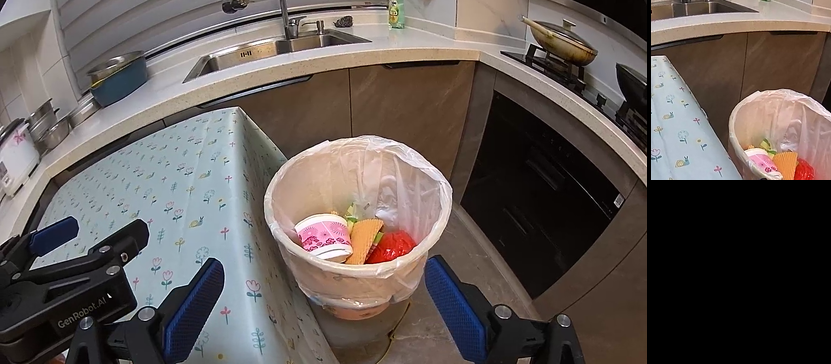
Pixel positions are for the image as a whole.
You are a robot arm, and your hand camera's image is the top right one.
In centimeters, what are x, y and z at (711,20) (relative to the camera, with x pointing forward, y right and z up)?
(58.5, -7.7, 21.7)

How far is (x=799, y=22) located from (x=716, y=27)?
1.232ft

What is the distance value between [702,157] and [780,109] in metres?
0.261

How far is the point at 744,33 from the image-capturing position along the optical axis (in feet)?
2.184

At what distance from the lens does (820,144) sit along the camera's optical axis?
0.431 meters

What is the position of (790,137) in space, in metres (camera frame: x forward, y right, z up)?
(0.488, 0.131, -0.114)

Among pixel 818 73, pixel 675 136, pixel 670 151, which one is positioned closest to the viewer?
pixel 670 151

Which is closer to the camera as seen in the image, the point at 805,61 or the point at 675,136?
the point at 675,136

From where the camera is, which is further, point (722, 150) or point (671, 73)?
point (671, 73)

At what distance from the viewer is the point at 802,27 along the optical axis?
783mm

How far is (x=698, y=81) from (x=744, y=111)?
0.314 m

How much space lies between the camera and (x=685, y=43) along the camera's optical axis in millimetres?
553

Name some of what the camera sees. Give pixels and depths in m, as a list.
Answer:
- steel sink (679, 10): 0.932 m

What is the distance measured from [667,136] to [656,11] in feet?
2.716

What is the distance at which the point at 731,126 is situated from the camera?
33.3 cm

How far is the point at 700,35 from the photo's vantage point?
1.849 ft

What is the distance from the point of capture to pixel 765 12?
2.616 ft

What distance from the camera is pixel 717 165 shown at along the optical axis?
245 mm
